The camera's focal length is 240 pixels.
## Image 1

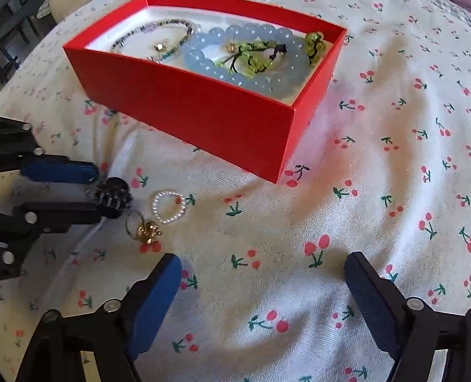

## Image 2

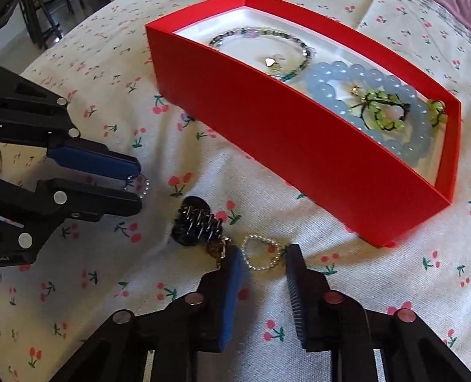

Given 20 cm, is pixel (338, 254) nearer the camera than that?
Yes
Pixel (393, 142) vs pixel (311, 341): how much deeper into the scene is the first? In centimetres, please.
Approx. 3.2 cm
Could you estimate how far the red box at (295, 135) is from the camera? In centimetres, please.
Approx. 9.9 cm
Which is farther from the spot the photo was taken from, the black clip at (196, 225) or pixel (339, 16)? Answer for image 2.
Pixel (339, 16)
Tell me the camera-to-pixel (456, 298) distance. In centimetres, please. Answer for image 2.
Approx. 8.3 cm
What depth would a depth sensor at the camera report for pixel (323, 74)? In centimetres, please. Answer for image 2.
Approx. 11.6 cm
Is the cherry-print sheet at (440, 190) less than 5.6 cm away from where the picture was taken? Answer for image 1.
No
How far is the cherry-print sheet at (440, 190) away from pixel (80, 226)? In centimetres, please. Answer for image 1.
Approx. 23.0 cm
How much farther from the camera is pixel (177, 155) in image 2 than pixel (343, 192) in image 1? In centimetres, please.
2.6 cm
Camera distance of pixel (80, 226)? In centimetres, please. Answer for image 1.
Approx. 13.2 cm
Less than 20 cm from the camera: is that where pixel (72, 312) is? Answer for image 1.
Yes
